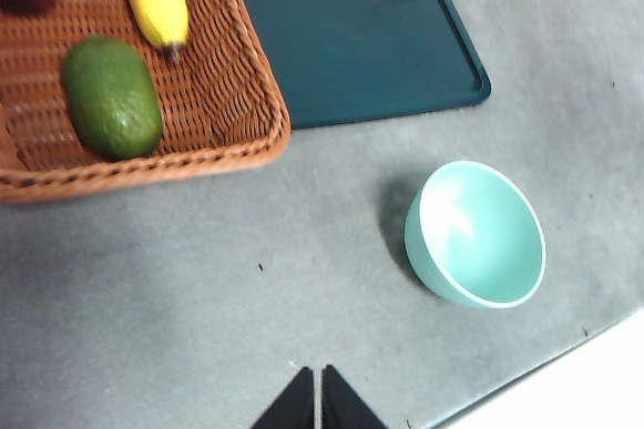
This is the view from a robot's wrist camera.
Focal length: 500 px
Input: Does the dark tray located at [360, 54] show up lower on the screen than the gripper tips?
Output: no
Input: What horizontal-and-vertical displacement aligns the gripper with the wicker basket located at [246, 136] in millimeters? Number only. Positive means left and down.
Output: [+50, -30]
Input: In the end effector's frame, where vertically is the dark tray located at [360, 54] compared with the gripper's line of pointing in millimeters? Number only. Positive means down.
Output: -86
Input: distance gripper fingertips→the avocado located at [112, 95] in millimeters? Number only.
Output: 241
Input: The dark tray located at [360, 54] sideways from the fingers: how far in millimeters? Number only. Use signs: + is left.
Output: -38
